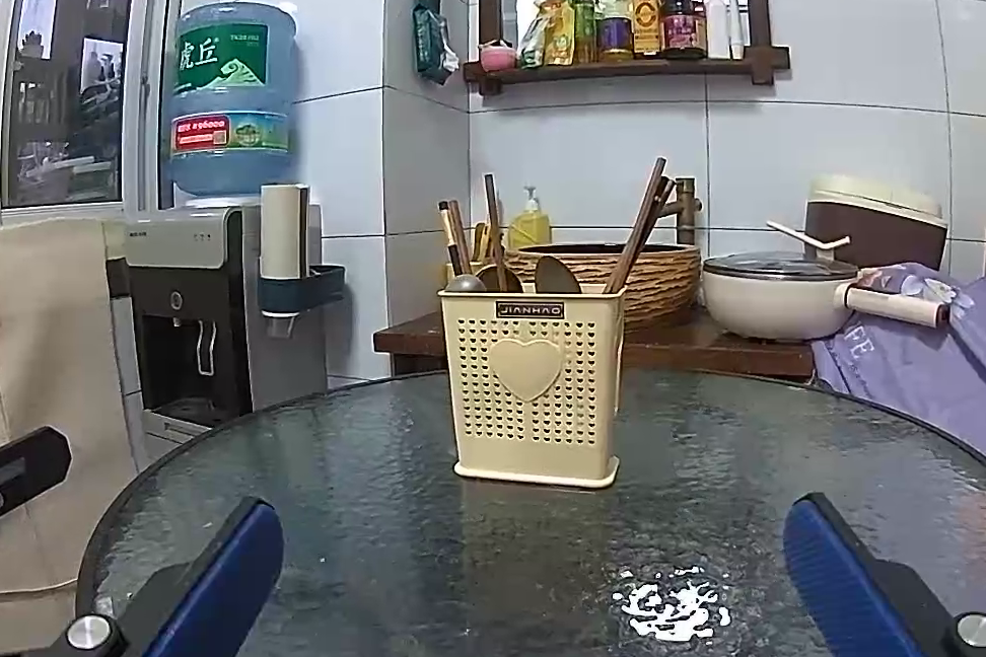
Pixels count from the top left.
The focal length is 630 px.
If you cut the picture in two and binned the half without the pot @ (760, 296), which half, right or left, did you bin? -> left
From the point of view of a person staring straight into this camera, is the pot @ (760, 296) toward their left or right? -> left
